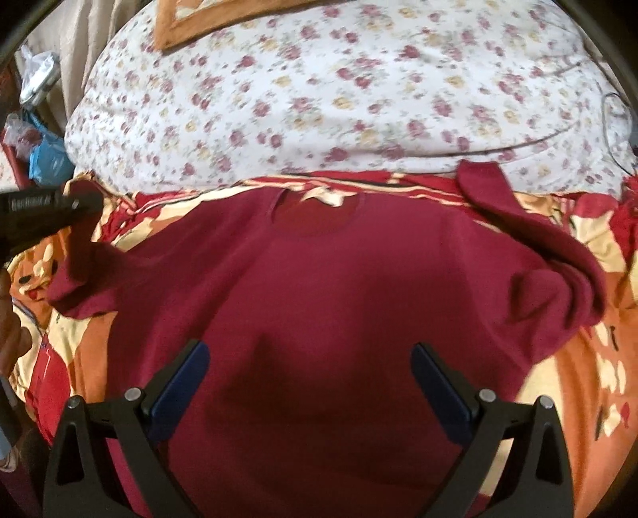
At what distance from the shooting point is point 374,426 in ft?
0.385

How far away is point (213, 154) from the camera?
0.348 meters

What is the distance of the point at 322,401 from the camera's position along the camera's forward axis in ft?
0.441

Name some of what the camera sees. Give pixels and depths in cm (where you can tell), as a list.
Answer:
- thin cable (604, 126)
- white floral quilt (359, 92): 26.4 cm

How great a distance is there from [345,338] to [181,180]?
0.409 metres

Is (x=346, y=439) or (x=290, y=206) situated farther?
(x=290, y=206)

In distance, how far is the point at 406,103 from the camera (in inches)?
9.91

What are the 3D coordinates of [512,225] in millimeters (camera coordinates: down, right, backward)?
(-49, 213, -186)

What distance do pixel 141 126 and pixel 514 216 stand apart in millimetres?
657

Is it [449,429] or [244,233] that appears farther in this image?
[244,233]

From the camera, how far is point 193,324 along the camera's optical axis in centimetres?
17.9

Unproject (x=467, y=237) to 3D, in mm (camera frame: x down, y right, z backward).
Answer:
(-33, 150, -193)

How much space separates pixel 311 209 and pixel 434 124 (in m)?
0.205

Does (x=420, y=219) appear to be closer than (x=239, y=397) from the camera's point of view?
No

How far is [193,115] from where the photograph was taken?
1.082ft

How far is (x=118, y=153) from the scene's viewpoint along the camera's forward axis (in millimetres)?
390

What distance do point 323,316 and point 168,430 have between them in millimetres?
130

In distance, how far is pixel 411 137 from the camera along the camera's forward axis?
262 mm
